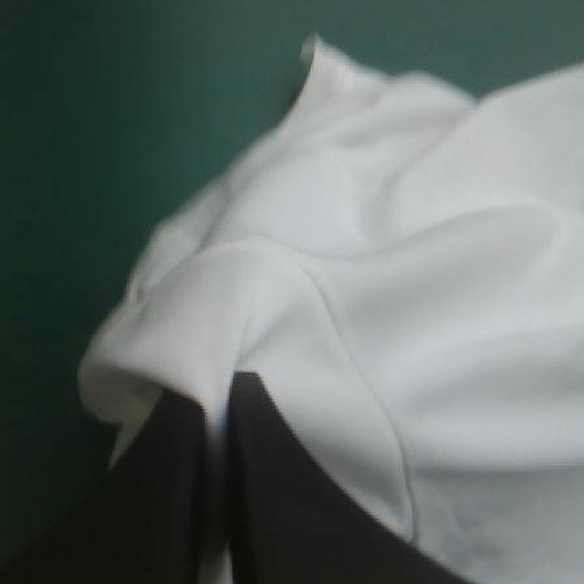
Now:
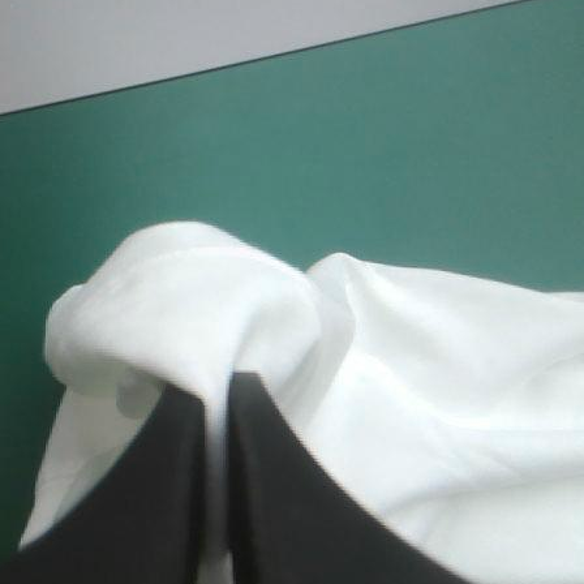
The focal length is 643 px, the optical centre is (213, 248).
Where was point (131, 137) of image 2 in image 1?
out of view
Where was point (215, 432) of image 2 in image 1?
moved
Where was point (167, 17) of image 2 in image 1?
out of view
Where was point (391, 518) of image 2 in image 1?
[391, 133]
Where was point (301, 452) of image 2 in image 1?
on the gripper
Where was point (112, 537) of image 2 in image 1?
on the gripper
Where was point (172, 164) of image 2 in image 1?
out of view
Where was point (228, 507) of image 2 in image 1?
on the gripper
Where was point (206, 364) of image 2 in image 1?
moved
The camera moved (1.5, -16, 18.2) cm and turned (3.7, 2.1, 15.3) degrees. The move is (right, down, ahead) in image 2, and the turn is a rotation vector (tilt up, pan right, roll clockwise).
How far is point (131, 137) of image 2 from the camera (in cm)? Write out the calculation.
In image 1: out of view, so can't triangulate
Estimated depth ≈ 31.3 cm
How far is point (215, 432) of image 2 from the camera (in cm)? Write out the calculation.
In image 1: it moved, so can't triangulate
Estimated depth ≈ 10.4 cm
